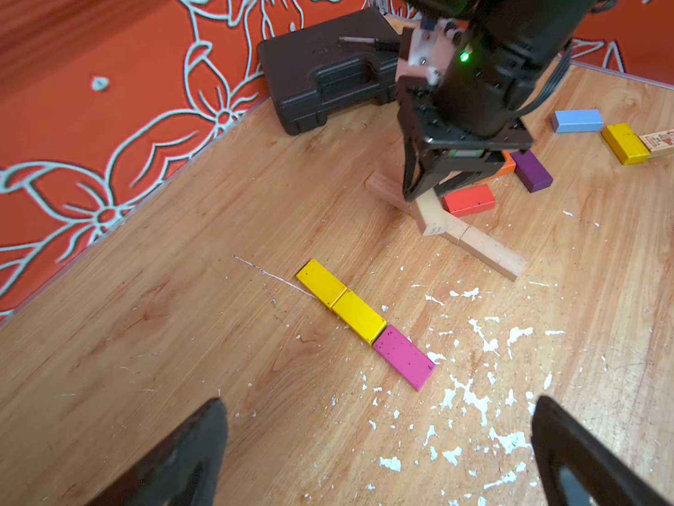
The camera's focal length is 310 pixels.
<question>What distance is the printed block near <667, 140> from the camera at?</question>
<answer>about 34.6 centimeters</answer>
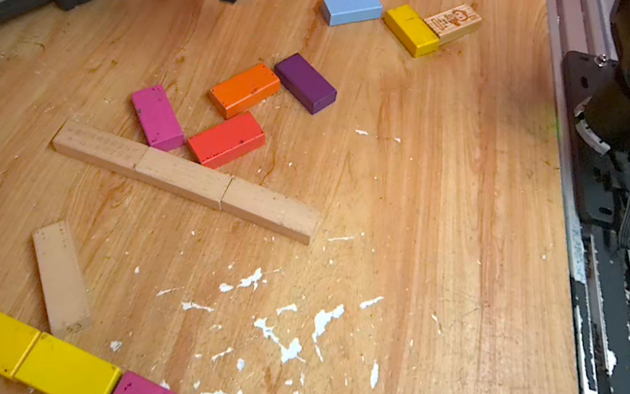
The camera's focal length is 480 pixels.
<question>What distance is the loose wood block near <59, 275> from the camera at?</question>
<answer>about 33.1 centimeters</answer>
